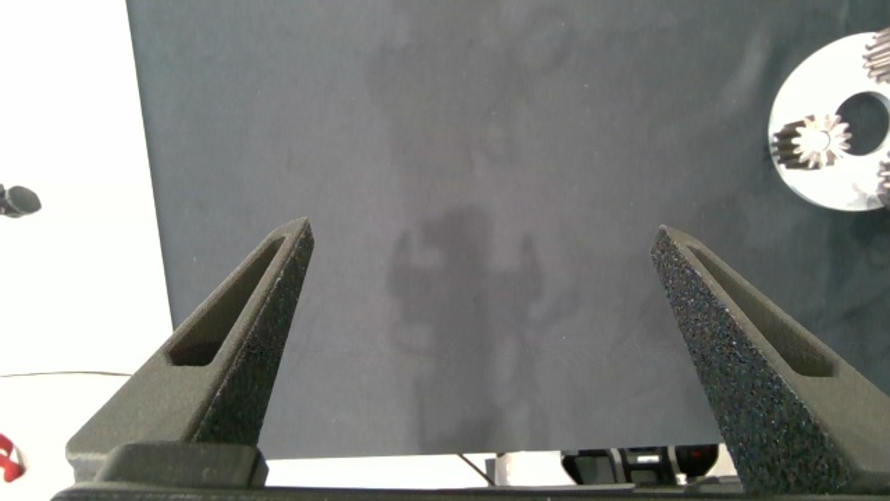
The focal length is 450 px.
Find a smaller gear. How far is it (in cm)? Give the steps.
Position in the image: (811, 145)
Endpoints: (809, 116), (814, 168)
Apparent size = √((814 - 809)² + (168 - 116)²) = 52 px
Real size ≈ 4.2 cm
Depth = focal length × real size / apparent size = 450 × 4.2 / 52 = 36.3 cm
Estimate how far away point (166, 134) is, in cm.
39.4
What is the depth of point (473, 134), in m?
0.388
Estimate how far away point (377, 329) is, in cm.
41.0
